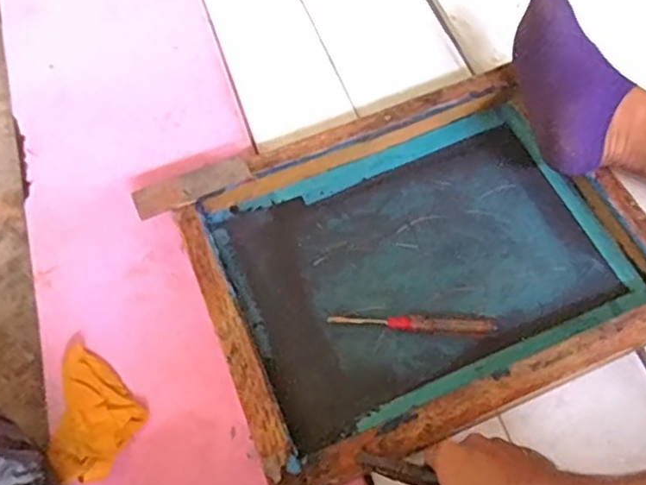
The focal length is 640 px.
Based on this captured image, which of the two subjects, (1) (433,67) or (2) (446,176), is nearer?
(2) (446,176)

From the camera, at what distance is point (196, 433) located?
0.61m

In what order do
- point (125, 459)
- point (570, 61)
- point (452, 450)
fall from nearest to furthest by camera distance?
point (452, 450) → point (125, 459) → point (570, 61)

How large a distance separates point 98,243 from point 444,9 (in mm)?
527

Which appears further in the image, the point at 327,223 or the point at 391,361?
the point at 327,223

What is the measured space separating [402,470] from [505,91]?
1.453 feet

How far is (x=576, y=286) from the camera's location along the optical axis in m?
0.66

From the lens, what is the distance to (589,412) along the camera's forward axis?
0.59 meters

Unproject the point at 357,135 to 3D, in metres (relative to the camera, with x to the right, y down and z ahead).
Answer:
(0.040, -0.123, 0.725)

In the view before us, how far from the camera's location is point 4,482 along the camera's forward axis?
48.1 cm

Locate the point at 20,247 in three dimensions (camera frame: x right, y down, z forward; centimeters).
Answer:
(-34.3, 0.5, 73.6)

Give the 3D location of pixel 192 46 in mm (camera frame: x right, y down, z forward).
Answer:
(-168, -254, 828)

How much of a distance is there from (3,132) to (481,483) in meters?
0.70

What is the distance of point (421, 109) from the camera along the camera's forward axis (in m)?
0.73

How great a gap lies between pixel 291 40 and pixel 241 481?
1.826 ft

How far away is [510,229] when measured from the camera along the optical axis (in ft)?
2.26

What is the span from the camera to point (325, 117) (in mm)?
791

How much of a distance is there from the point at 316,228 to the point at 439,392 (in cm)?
22.0

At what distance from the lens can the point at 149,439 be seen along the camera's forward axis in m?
0.61

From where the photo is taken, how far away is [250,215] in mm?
715

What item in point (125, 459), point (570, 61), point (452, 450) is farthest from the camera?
point (570, 61)

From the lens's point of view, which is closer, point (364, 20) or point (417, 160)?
point (417, 160)

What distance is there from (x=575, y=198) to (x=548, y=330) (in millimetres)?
154
